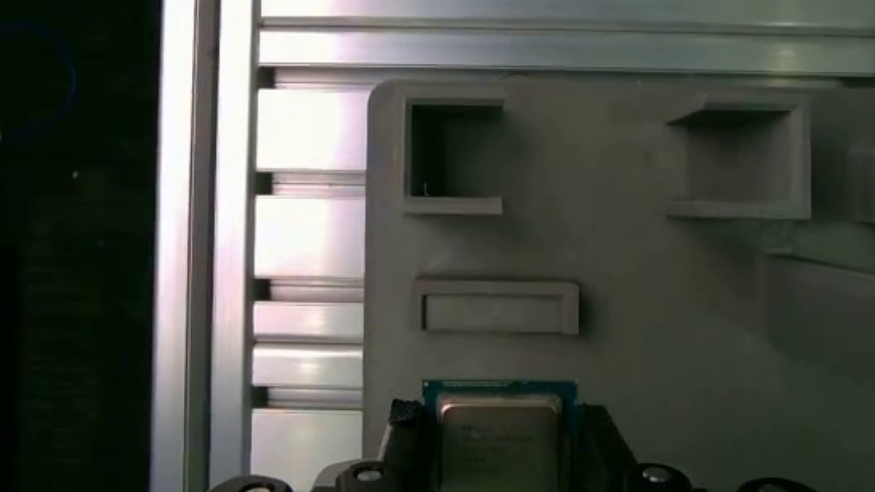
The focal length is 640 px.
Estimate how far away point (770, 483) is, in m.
0.11
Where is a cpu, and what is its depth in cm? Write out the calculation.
Location: (499, 460)
Opposite edges: (435, 457), (571, 457)
Size in the image = 571 − 435 = 136 px
Actual size ≈ 3.2 cm
Distance from the camera = focal length × actual size ÷ size in the image = 640 × 3.2 ÷ 136 = 15.1 cm
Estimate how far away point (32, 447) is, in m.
1.08
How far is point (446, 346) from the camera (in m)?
0.23
